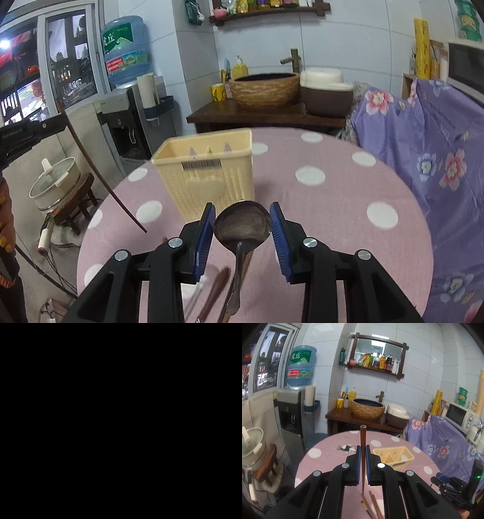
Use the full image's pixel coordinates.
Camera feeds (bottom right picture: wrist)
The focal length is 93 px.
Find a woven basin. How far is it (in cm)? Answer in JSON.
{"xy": [367, 409], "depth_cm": 83.9}
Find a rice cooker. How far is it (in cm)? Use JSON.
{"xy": [397, 416], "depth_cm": 78.6}
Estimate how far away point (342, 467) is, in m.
0.074
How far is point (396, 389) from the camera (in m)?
1.139
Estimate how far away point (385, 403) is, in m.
1.235
